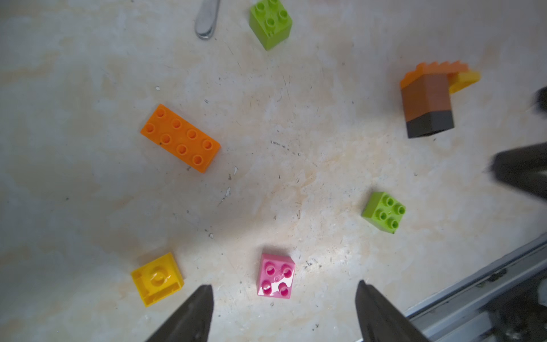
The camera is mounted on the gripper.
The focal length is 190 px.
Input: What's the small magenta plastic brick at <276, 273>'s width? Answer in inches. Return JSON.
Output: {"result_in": 1.2}
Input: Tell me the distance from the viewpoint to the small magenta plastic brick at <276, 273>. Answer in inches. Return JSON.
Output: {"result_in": 6.9}
